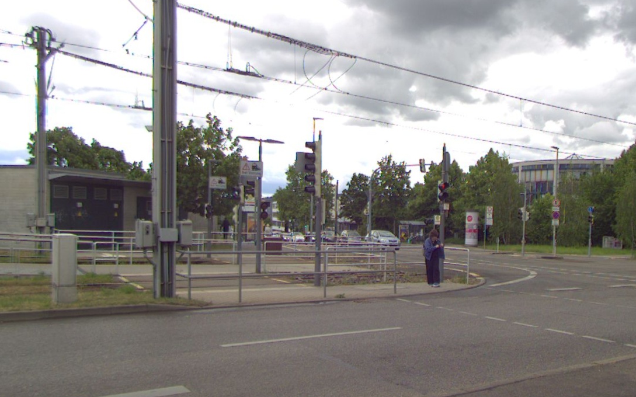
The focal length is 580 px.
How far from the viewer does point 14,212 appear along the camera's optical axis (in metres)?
27.8

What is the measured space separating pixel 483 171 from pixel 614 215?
20.9 metres

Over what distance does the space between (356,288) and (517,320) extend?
15.4ft

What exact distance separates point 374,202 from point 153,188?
223 ft

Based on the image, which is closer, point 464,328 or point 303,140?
point 464,328

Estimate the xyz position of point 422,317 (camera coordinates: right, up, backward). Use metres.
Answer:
(1.76, -1.93, -9.48)

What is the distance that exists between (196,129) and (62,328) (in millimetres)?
26367

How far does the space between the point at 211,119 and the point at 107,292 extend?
22.9 m

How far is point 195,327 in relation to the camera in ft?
26.9

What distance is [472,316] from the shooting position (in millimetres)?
9762

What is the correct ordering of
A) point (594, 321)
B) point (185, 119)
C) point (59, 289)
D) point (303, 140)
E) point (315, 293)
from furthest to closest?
1. point (185, 119)
2. point (303, 140)
3. point (315, 293)
4. point (59, 289)
5. point (594, 321)

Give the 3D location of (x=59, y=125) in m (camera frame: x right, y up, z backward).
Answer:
(-22.87, 6.20, -52.74)

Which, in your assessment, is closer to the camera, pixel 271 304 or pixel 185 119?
pixel 271 304

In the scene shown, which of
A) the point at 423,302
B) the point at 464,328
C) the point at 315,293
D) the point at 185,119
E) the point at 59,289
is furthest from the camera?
the point at 185,119

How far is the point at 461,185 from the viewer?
75964 millimetres

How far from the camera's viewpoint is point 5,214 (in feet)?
91.9

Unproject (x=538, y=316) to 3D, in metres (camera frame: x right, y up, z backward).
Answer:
(3.81, -1.96, -9.62)

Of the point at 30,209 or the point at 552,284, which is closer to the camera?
the point at 552,284

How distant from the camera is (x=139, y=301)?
398 inches

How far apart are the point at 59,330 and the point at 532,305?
27.7ft

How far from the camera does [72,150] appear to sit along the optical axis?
168 ft

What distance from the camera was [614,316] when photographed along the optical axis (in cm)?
977

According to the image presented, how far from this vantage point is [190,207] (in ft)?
112
